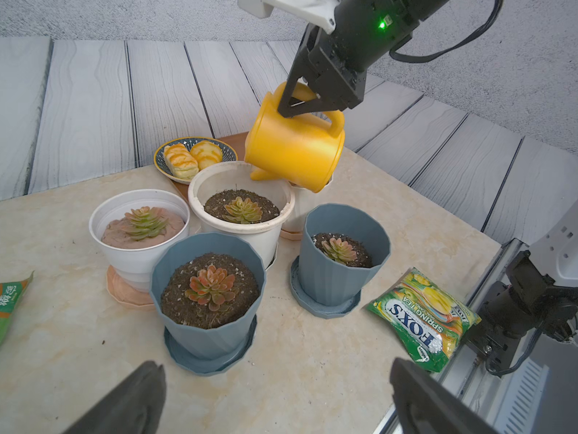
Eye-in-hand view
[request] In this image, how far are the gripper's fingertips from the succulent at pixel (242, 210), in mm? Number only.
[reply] 300
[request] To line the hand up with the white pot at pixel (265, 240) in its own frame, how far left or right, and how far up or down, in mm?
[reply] 7 to the left and 91 down
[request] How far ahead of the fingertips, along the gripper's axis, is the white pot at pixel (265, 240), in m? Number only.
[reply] 0.255
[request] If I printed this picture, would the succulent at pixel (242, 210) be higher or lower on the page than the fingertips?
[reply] Higher
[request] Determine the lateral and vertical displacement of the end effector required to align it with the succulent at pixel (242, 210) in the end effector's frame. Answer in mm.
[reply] 44 to the left and 61 down
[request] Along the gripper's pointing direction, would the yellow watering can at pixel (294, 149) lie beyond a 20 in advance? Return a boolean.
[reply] False
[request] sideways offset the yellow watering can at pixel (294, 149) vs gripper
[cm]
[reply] 3.2 to the right
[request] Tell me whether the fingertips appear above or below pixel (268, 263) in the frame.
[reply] Below
